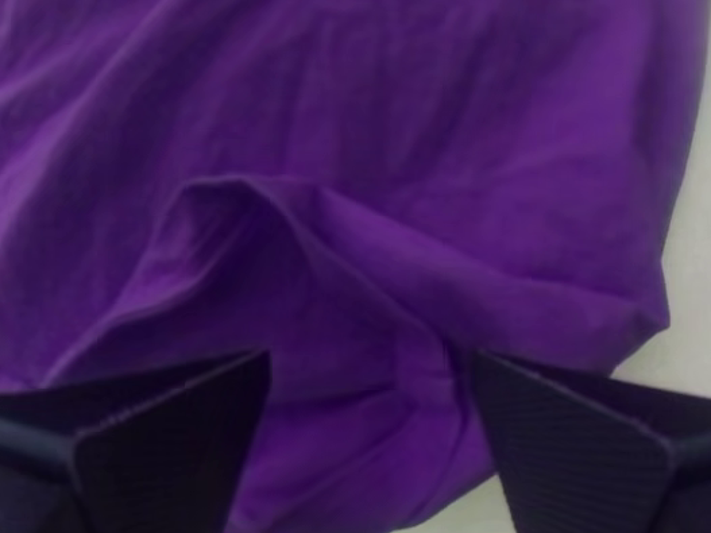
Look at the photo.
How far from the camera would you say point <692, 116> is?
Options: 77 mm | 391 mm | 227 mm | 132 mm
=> 132 mm
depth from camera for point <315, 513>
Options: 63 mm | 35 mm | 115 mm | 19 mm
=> 115 mm
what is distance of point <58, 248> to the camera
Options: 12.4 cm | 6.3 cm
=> 12.4 cm
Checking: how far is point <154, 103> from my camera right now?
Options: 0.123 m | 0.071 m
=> 0.123 m
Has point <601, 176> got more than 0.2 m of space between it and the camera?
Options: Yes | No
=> No
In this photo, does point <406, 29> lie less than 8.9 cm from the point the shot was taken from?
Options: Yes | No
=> No
